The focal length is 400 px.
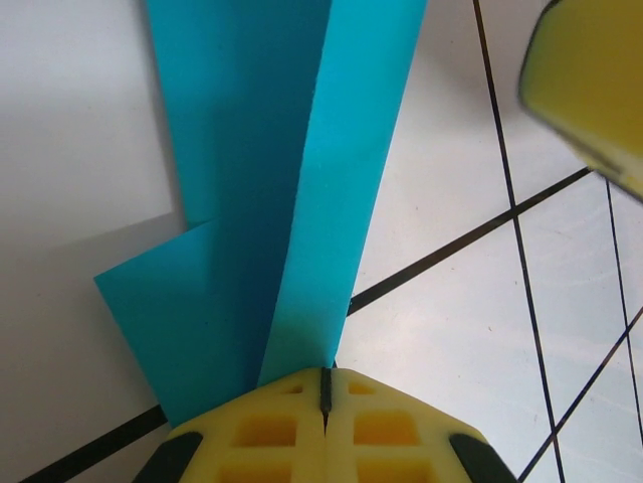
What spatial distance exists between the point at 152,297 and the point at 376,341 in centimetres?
6.2

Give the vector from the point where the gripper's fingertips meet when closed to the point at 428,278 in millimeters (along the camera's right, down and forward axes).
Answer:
(32, -24, 29)

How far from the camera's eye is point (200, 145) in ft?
0.244

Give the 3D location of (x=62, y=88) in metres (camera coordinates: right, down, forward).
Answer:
(-0.043, -0.026, 0.066)

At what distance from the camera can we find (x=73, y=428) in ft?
0.219

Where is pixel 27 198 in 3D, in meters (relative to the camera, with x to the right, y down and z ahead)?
(-0.047, -0.007, 0.063)

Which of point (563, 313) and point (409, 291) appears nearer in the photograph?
point (409, 291)

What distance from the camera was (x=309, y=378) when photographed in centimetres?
8.4

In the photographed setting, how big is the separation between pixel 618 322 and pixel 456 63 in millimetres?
183

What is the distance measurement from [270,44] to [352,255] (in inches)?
1.77

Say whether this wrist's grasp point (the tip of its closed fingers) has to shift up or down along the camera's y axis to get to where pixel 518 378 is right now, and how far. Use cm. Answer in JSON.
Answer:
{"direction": "down", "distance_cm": 1.9}

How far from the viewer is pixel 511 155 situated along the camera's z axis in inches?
6.01

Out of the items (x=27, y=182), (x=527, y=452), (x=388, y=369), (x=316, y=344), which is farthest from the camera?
(x=527, y=452)

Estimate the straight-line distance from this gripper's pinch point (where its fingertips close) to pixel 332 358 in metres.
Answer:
0.010

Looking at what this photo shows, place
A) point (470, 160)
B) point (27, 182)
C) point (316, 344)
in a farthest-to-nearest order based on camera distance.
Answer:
point (470, 160) → point (316, 344) → point (27, 182)

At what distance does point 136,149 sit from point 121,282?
0.080 ft

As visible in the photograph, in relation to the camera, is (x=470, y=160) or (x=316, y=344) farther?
(x=470, y=160)

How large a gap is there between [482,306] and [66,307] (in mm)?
125

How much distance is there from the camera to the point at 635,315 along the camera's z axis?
0.776 feet

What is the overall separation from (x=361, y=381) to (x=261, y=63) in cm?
6.6

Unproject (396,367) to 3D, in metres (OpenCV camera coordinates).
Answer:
(0.022, 0.035, 0.114)

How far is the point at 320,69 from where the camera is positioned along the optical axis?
0.078 m

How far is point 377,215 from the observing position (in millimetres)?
110

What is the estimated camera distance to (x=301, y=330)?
0.272ft

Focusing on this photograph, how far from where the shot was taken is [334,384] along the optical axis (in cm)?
8.0

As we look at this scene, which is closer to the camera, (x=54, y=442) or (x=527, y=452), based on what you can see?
(x=54, y=442)

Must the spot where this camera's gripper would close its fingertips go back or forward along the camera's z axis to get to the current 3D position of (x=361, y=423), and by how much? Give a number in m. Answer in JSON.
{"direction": "back", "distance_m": 0.025}
